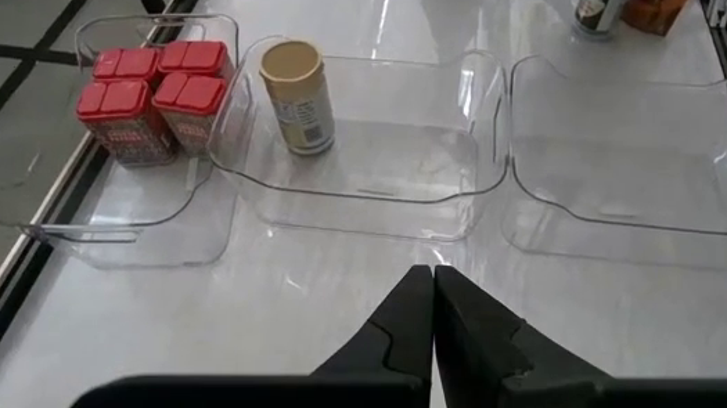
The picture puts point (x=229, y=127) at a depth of 46 centimeters.
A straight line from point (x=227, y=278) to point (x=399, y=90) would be 30 centimeters long.
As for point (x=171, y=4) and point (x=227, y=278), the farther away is point (x=171, y=4).
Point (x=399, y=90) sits 55 centimeters from the camera.
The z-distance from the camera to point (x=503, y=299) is 41 centimeters.
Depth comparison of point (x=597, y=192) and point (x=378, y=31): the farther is point (x=378, y=31).
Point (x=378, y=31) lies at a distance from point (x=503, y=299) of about 40 centimeters.
